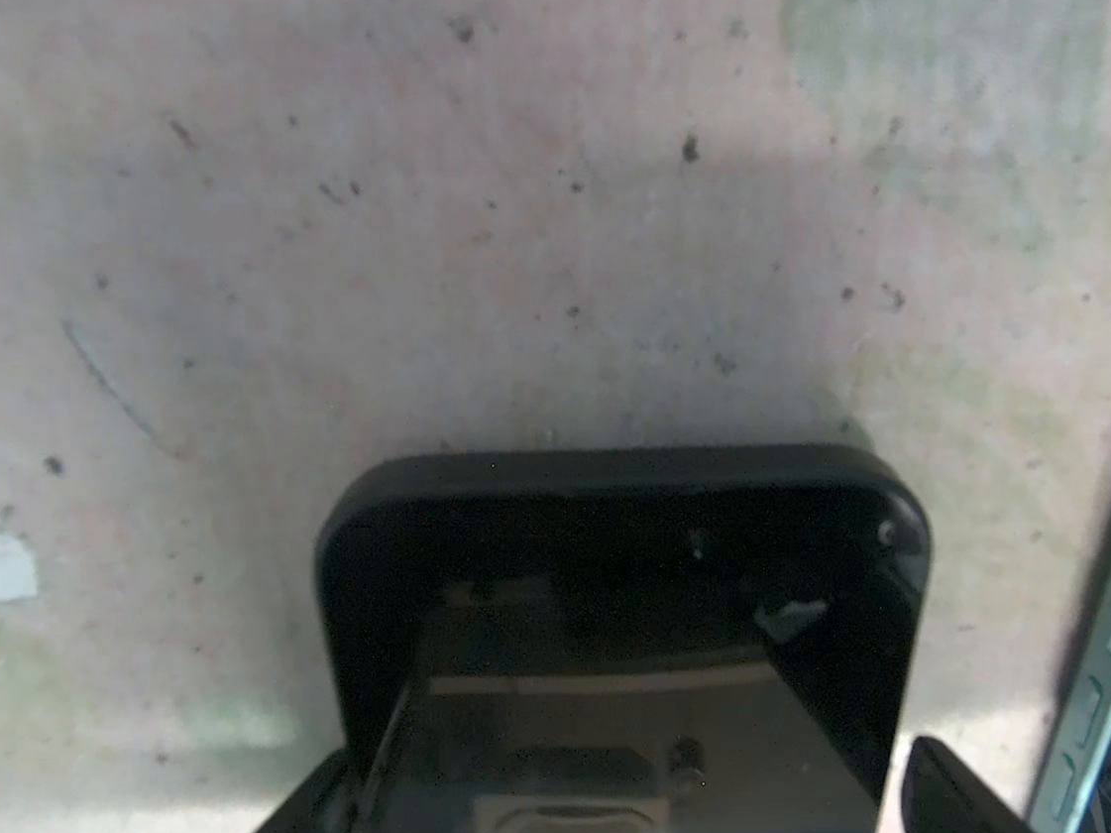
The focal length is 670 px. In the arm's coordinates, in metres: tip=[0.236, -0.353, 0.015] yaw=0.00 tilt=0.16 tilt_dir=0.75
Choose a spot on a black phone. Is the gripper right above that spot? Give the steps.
Black phone: at (622, 641)
Where the gripper would land: (636, 749)
Error right in the image ≈ -0.003 m
Error up in the image ≈ 0.024 m
Image right, in the arm's axes = (cos(yaw), sin(yaw)) = (cos(0.00), sin(0.00)) = (1.000, 0.000)
Image up, in the arm's axes = (-sin(yaw), cos(yaw)) = (0.000, 1.000)
Move = error right × image right + error up × image up = -0.003 × (1.000, 0.000) + 0.024 × (0.000, 1.000) = (-0.003, 0.024) m
New position = tip + move = (0.236, -0.353) + (-0.003, 0.024) = (0.233, -0.329) m
Distance to move = √((-0.003)² + 0.024²) = 0.024 m
Lined up (within 0.02 m)? 0.024 ≥ 0.02, so no
